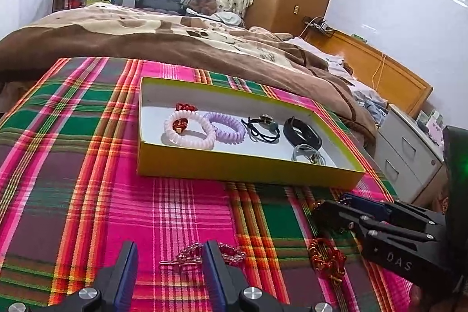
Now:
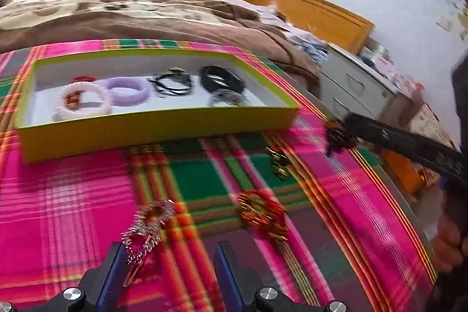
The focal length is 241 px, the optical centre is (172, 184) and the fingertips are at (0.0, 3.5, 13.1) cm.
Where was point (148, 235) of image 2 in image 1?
[244, 260]
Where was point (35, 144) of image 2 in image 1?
[152, 160]
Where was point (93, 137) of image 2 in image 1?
[202, 166]
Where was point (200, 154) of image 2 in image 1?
[284, 200]
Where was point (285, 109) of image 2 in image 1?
[353, 172]
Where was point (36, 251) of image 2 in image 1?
[146, 256]
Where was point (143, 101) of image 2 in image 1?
[239, 141]
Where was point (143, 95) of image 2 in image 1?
[239, 136]
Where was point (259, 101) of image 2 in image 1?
[331, 160]
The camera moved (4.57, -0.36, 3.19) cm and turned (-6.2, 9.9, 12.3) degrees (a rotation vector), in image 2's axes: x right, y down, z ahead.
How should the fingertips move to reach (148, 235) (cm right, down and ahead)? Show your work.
In image 1: (244, 260)
Lens distortion: too large to triangulate
Depth ≈ 14.2 cm
Right of the camera = (x - centre x) · depth / focal length = (148 - 172) · 14.2 / 241 = -1.4 cm
Down from the camera = (y - centre y) · depth / focal length = (235 - 184) · 14.2 / 241 = 3.0 cm
Offset = (right, down, depth) - fingertips = (-1.4, 3.0, 14.2) - (0.0, 3.5, 13.1) = (-1.4, -0.5, 1.1) cm
If I closed now, would that point be between the fingertips? maybe
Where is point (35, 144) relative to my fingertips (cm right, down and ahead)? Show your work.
In image 1: (152, 160)
Lens distortion: too large to triangulate
Depth ≈ 15.2 cm
Right of the camera ≈ -9.8 cm
Down from the camera ≈ -2.9 cm
Offset = (right, down, depth) - fingertips = (-9.8, -2.9, 15.2) - (0.0, 3.5, 13.1) = (-9.8, -6.4, 2.1) cm
If I closed now, would that point be between the fingertips? no
